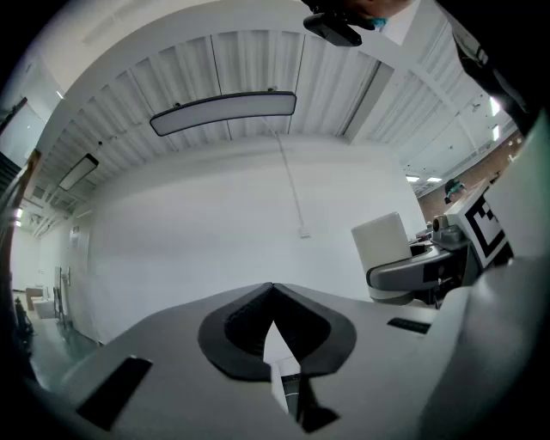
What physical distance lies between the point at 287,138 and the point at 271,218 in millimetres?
932

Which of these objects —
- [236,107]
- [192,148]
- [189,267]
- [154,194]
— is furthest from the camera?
[192,148]

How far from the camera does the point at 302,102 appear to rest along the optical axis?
3.164 feet

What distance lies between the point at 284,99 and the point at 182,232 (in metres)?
1.251

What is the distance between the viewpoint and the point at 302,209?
39.07 inches

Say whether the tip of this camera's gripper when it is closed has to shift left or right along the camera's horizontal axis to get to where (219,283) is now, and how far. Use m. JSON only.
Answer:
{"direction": "left", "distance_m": 0.384}

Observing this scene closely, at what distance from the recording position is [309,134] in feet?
4.283

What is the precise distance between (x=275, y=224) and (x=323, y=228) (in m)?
0.366

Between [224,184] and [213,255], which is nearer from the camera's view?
[213,255]

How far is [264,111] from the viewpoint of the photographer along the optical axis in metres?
0.763

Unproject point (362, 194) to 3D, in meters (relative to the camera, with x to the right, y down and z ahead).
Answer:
(0.816, -0.234, 1.054)

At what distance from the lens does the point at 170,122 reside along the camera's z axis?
64.9 cm

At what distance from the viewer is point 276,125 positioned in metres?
1.177

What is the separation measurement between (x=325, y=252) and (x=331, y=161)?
89.6 centimetres

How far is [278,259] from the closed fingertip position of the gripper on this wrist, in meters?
0.790

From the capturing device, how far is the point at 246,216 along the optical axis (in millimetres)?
970

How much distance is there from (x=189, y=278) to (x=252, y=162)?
43.31 inches

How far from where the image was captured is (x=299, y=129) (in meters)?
1.253

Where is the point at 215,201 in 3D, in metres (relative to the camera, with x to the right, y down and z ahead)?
(-0.482, -0.152, 1.011)

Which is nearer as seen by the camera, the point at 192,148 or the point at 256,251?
the point at 256,251

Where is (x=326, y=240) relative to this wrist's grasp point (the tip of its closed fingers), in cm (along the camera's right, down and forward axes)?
(37.9, 9.7, 80.5)

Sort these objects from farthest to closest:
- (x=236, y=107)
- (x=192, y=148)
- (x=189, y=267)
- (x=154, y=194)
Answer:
(x=192, y=148)
(x=154, y=194)
(x=189, y=267)
(x=236, y=107)

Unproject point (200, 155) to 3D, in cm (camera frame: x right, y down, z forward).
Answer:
(-77.1, -67.6, 118.5)

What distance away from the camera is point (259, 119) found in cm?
109.9

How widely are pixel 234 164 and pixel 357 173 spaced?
4.005 feet

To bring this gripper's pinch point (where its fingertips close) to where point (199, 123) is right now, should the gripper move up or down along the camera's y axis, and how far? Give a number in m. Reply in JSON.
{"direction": "up", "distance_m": 0.761}

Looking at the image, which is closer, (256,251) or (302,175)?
(256,251)
